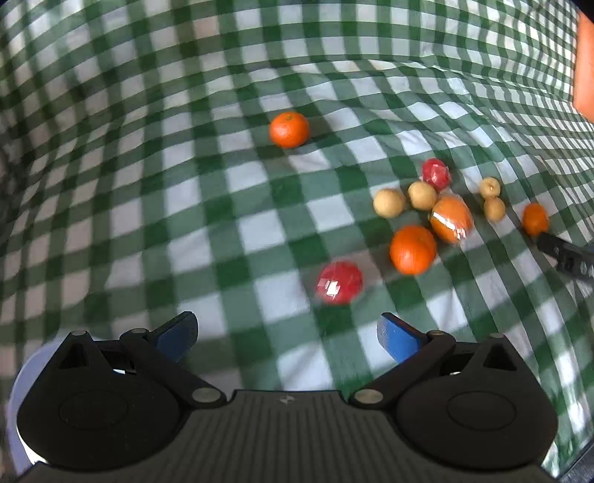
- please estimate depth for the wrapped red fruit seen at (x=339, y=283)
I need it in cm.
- Around 17.6 centimeters.
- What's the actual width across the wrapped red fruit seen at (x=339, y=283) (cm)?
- Around 3.1 centimeters.
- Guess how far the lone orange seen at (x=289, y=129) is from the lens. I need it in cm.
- Around 23.9 centimeters.
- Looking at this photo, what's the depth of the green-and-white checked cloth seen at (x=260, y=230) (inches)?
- Around 8.4 inches.
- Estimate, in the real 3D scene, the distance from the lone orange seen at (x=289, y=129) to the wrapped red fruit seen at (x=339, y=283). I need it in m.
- Around 0.150 meters.
